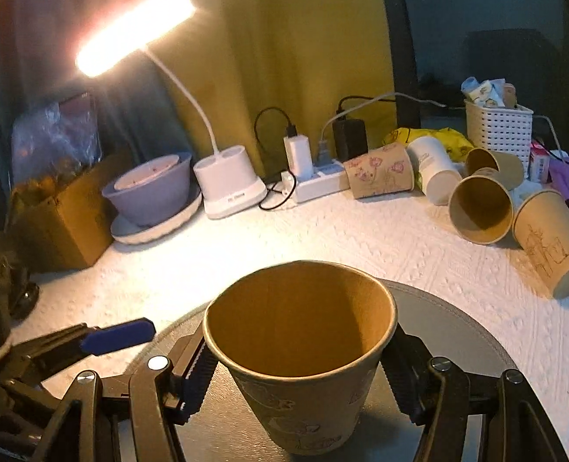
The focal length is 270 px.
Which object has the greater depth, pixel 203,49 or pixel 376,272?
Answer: pixel 203,49
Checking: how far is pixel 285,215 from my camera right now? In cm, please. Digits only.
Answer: 36.6
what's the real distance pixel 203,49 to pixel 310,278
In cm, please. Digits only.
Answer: 37.9
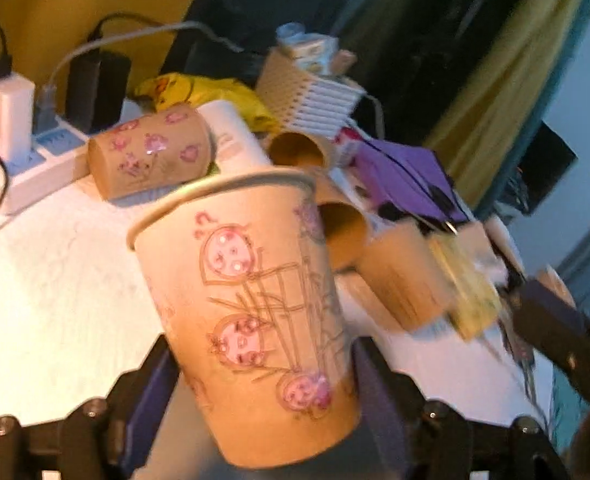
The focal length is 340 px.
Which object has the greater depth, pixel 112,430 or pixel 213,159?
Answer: pixel 213,159
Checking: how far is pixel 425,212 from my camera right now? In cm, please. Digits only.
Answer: 44.3
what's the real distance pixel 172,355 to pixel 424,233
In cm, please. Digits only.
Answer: 39.0
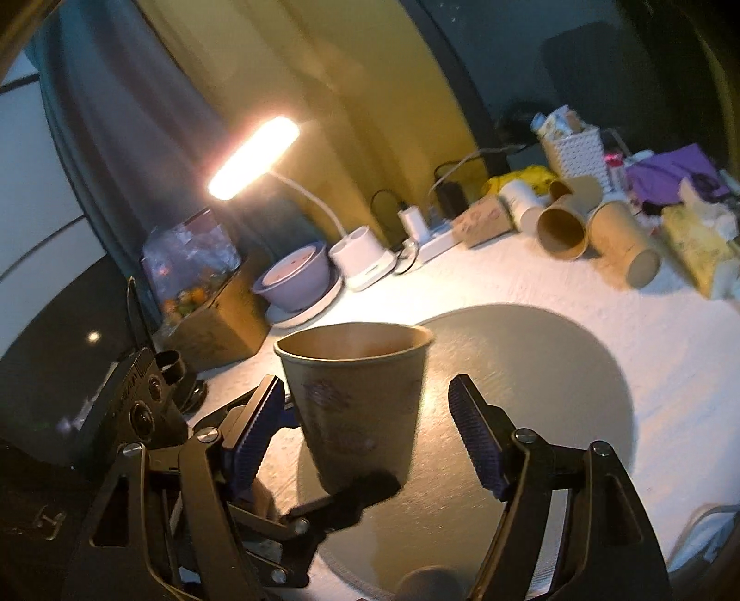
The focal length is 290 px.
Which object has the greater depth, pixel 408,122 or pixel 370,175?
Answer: pixel 370,175
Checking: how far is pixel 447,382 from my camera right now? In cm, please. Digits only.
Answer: 26.6
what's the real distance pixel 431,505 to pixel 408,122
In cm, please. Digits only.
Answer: 53.4
